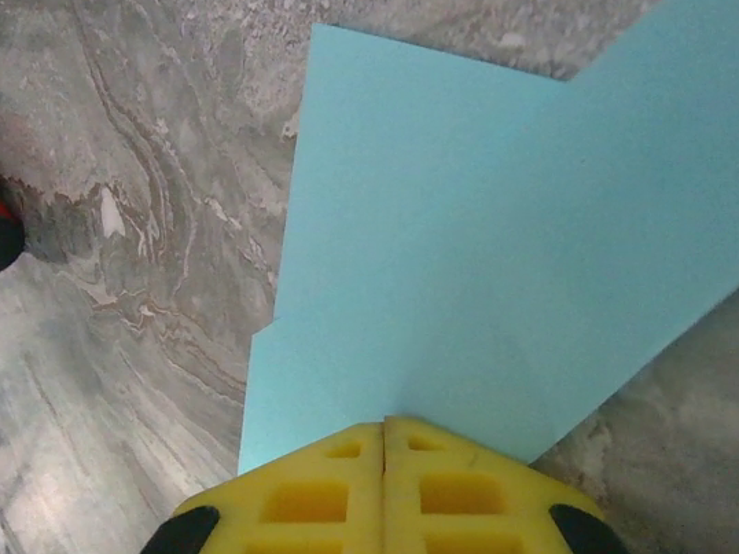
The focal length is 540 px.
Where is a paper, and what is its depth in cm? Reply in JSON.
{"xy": [658, 180], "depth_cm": 5.8}
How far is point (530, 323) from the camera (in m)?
0.072
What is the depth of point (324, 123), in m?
0.096
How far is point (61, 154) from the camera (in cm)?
21.6
